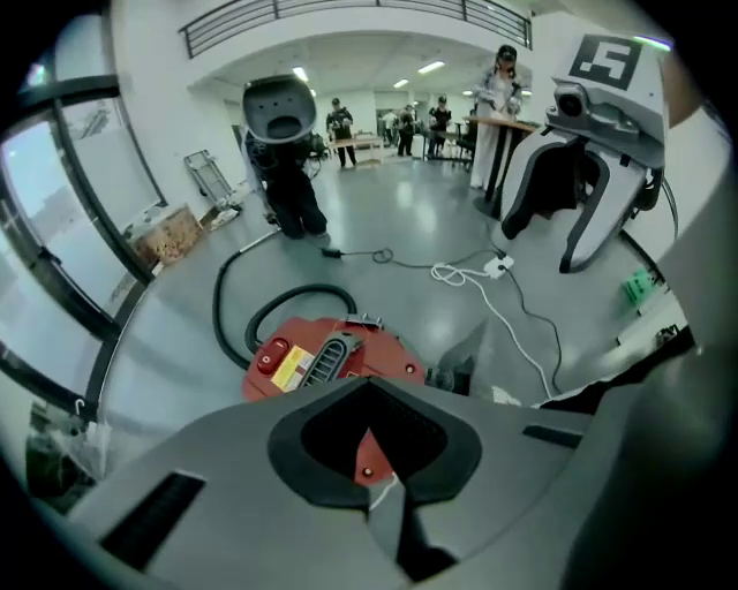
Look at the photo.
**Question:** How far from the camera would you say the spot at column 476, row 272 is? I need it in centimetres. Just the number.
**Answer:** 81.5

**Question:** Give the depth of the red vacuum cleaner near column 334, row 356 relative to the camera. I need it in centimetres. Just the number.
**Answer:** 19.0

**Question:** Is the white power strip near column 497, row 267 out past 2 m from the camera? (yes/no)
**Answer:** No.

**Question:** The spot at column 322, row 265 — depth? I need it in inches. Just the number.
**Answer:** 39.7

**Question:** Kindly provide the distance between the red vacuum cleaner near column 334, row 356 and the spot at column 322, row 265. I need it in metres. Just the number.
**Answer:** 0.883

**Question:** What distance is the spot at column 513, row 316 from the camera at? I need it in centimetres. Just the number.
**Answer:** 62.9

